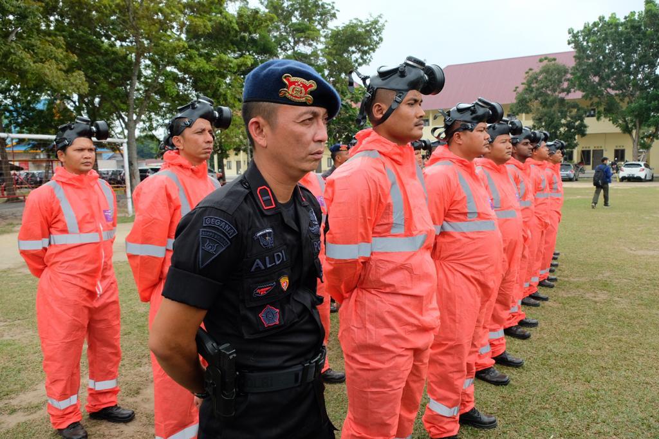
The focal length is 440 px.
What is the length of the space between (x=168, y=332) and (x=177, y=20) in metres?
17.8

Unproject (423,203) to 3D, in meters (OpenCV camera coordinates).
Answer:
(0.56, -0.09, 2.64)

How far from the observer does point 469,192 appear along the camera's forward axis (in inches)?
133

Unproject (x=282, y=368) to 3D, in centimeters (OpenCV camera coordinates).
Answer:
(-17, 53, 159)

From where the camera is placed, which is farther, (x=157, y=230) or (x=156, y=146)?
(x=156, y=146)

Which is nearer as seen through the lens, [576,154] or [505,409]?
[505,409]

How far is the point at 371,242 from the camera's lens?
8.16 feet

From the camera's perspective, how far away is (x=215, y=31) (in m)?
20.3

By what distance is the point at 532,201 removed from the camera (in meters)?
6.38

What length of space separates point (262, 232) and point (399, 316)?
1.15 m

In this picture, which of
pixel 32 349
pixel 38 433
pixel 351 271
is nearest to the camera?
pixel 351 271

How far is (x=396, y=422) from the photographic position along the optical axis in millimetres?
2438

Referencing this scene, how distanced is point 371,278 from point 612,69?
42.6 m

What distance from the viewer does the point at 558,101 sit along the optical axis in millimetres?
38406

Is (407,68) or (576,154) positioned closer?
(407,68)

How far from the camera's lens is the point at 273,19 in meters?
21.8

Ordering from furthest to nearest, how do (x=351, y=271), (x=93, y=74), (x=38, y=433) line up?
(x=93, y=74) > (x=38, y=433) > (x=351, y=271)

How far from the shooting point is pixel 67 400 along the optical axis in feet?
11.2

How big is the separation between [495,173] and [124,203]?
2115cm

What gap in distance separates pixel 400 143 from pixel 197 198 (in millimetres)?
1499

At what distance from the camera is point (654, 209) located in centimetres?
1639

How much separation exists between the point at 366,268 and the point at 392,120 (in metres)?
0.92

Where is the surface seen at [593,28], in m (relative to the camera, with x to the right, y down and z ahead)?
(21.95, -15.89, 36.94)
